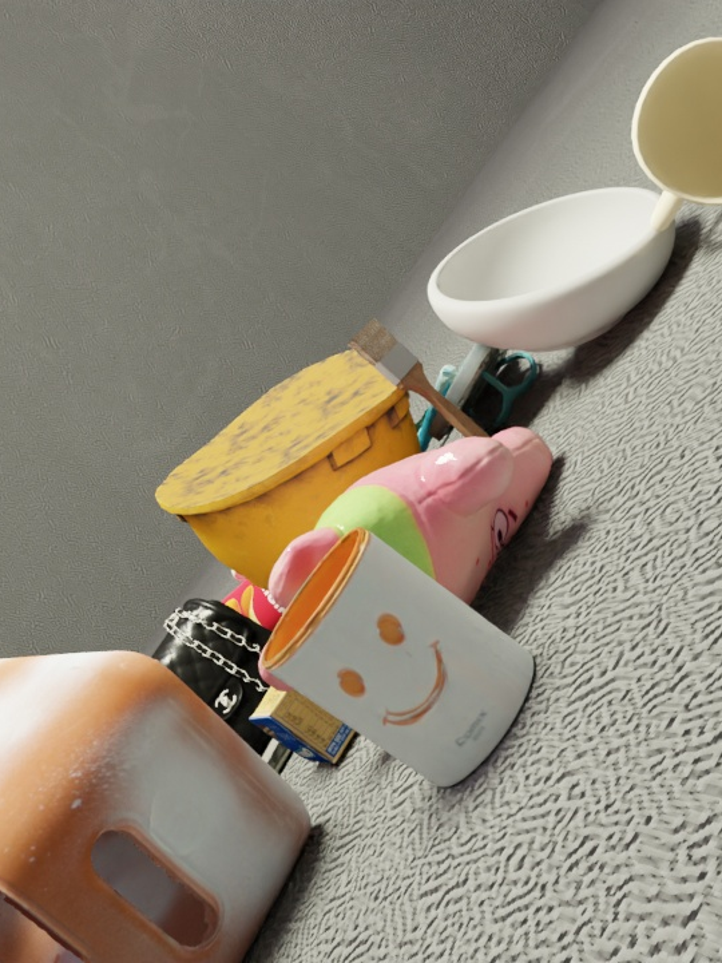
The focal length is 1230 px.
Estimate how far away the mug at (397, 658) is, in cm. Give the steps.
Endpoints: (296, 593), (510, 727)
Actual size ≈ 12.2 cm
Size in pixels = √((510 - 296)² + (727 - 593)²) = 252 px
Depth = focal length × actual size / size in pixels = 1230 × 12.2 / 252 = 59.5 cm
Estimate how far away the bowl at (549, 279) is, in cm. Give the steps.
Endpoints: (443, 323), (671, 226)
Actual size ≈ 17.7 cm
Size in pixels = √((671 - 443)² + (323 - 226)²) = 248 px
Depth = focal length × actual size / size in pixels = 1230 × 17.7 / 248 = 87.8 cm
